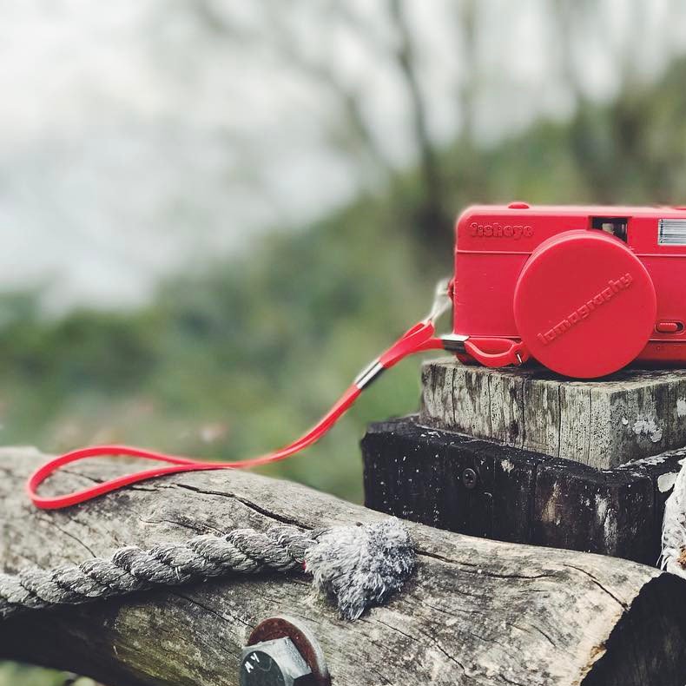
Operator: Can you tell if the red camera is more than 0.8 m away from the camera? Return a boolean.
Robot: false
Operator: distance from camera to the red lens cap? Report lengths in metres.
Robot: 0.468 m
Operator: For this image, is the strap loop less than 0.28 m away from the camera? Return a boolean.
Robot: false
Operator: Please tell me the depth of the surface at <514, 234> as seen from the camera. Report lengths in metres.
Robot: 0.484 m
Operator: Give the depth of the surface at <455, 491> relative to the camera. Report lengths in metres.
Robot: 0.482 m
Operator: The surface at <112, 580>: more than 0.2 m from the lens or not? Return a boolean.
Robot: true
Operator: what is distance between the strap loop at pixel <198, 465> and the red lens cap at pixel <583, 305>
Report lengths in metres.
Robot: 0.171 m
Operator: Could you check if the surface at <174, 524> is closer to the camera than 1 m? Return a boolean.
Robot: true
